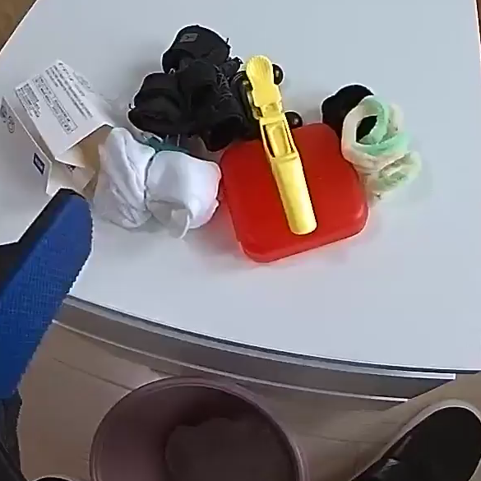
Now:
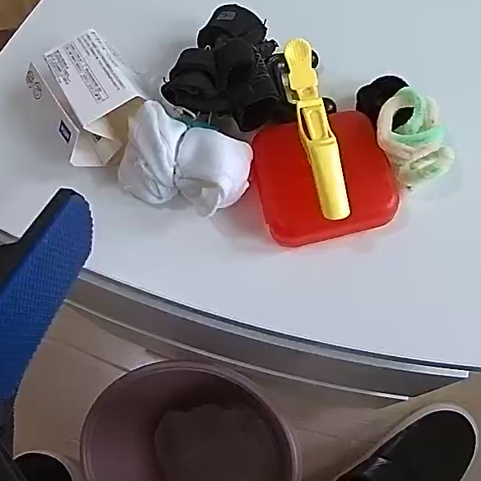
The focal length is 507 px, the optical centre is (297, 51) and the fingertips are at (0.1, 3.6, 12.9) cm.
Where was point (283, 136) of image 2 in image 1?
[249, 153]
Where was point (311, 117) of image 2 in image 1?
[273, 133]
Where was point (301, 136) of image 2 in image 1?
[265, 152]
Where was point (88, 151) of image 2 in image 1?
[63, 180]
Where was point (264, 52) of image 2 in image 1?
[227, 71]
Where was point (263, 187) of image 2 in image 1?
[233, 205]
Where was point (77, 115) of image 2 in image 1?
[49, 147]
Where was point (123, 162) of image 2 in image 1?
[98, 189]
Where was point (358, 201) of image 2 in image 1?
[325, 214]
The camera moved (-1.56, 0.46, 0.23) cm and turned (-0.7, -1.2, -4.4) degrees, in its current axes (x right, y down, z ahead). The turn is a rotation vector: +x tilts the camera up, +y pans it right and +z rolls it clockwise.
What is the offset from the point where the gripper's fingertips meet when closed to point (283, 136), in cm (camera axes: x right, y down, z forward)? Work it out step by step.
Same point in image 1: (249, 153)
Lens distortion: small
With the camera's turn undone = (249, 153) rotated by (0.7, 1.2, 4.4) degrees = (252, 143)
Disparity in x = 252 - 283 = -31 px
Pixels from centre = 252 - 297 = -45 px
Depth = (focal length × move right - pixels from centre × move ahead) / disparity = (507 × (-1.56) - (-45) × 0.23) / (-31) = (-790.92 - (-10.35)) / (-31) = -780.57 / (-31) = 25.2 cm
Right of the camera = (x - centre x) × depth / focal length = (283 - 297) × 25.2 / 507 = -0.7 cm
Down from the camera = (y - centre y) × depth / focal length = (136 - 51) × 25.2 / 507 = 4.2 cm
Offset = (right, down, depth) - fingertips = (-0.7, 4.2, 25.2) - (0.1, 3.6, 12.9) = (-0.8, 0.6, 12.3) cm
Is that point where the fingertips would close? no
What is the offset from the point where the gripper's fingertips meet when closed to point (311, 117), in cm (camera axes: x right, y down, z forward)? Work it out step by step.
Same point in image 1: (273, 133)
Lens distortion: small
With the camera's turn undone = (273, 133) rotated by (0.7, 1.2, 4.4) degrees = (278, 125)
Disparity in x = 278 - 311 = -33 px
Pixels from centre = 278 - 297 = -19 px
Depth = (focal length × move right - pixels from centre × move ahead) / disparity = (507 × (-1.56) - (-19) × 0.23) / (-33) = (-790.92 - (-4.37)) / (-33) = -786.55 / (-33) = 23.8 cm
Right of the camera = (x - centre x) × depth / focal length = (311 - 297) × 23.8 / 507 = 0.7 cm
Down from the camera = (y - centre y) × depth / focal length = (117 - 51) × 23.8 / 507 = 3.1 cm
Offset = (right, down, depth) - fingertips = (0.7, 3.1, 23.8) - (0.1, 3.6, 12.9) = (0.6, -0.5, 10.9) cm
Is that point where the fingertips would close? no
